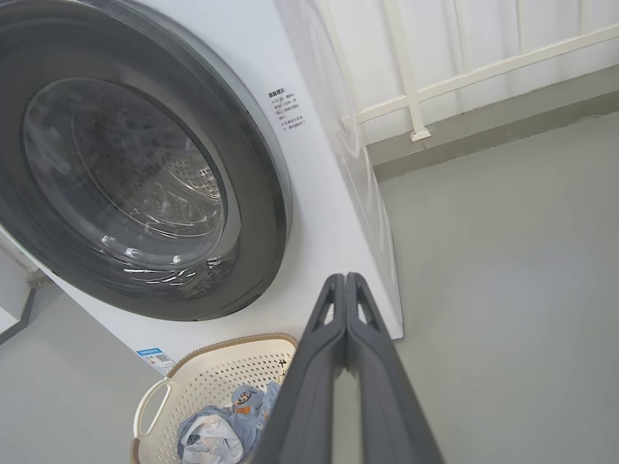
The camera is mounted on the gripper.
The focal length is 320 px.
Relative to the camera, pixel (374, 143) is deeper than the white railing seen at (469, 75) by 23.3 centimeters.
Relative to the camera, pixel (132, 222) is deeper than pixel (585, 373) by 13.7 centimeters.
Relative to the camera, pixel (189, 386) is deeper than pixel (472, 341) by 8.1 centimeters.
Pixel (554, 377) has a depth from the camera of 42.8 centimeters.
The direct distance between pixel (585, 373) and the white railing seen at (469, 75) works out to 91.9 centimeters.
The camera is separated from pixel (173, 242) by 54.9 centimeters.
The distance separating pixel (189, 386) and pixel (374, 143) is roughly 99.8 centimeters.
